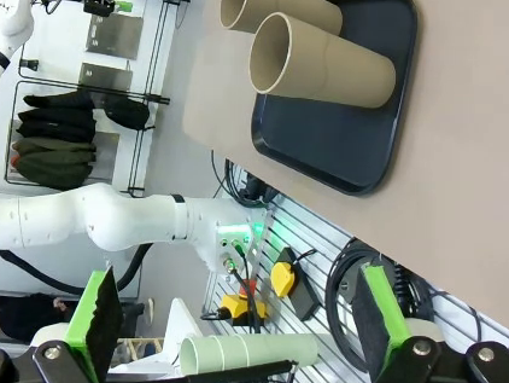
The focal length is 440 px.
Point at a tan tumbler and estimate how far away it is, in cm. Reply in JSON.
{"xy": [299, 61], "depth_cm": 41.3}
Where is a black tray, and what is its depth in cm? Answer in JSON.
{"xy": [334, 143], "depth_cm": 58.1}
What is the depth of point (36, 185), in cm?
412.8
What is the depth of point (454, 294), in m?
0.376
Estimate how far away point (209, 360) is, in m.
0.664
